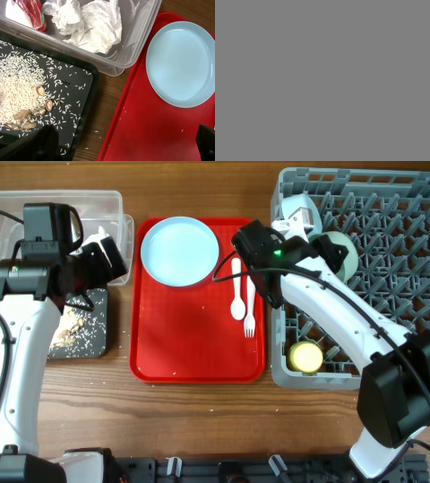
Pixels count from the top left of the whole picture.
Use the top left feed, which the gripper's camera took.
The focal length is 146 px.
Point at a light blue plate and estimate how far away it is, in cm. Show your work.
Location: (184, 63)
Edge pixels: (183, 21), (183, 107)
Size in pixels = 107 - 21 = 86 px
Real size ≈ 18.6 cm
Distance = focal length * real size / size in pixels = 146 * 18.6 / 86 = 31.6 cm
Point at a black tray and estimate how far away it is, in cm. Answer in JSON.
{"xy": [80, 90], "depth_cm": 27.4}
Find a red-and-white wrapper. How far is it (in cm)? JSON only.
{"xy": [31, 11], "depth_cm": 24.5}
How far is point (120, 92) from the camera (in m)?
0.296
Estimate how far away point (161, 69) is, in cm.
31.4
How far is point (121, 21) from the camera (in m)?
0.272
